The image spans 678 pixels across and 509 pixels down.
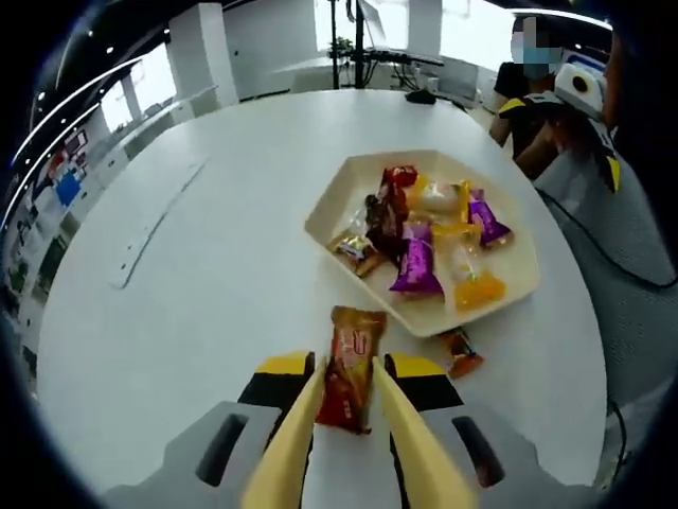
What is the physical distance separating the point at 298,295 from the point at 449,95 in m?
2.73

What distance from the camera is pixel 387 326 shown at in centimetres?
15.2

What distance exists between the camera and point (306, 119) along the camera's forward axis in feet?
1.33

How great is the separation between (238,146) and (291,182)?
7.95 inches

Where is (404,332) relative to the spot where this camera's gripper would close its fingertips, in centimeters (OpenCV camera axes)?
(4.2, 0.3, 2.5)

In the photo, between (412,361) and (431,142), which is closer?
(412,361)

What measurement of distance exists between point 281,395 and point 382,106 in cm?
57.2

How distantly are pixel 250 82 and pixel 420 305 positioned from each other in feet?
16.64

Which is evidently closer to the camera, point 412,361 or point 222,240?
point 412,361

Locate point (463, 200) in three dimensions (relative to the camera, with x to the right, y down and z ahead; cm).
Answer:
(11.0, -5.3, 18.9)

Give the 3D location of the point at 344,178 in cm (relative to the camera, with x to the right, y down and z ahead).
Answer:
(-0.4, -8.0, 21.8)

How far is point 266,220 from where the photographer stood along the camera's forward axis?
0.732 ft

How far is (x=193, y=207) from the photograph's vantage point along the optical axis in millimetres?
251

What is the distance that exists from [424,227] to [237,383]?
0.616 ft

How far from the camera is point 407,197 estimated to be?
21.0cm

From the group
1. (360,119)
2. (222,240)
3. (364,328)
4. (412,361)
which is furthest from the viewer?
(360,119)

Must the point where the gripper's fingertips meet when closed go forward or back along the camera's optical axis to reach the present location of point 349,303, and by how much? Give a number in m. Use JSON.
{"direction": "forward", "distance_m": 0.041}

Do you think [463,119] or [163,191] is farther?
[463,119]

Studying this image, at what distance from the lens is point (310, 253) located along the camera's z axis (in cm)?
19.4

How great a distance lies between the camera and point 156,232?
0.23 metres

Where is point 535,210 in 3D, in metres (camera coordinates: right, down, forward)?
(0.258, -0.064, 0.224)

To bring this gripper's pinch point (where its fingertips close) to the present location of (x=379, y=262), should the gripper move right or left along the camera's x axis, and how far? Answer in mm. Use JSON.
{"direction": "right", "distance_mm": 27}

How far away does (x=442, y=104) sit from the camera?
496 mm

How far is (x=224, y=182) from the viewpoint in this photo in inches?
10.91

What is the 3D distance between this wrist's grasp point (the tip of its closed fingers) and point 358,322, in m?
0.02

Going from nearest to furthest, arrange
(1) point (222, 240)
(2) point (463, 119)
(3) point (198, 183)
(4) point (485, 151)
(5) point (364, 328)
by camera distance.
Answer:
(5) point (364, 328), (1) point (222, 240), (3) point (198, 183), (4) point (485, 151), (2) point (463, 119)

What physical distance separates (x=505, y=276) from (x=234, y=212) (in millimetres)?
291
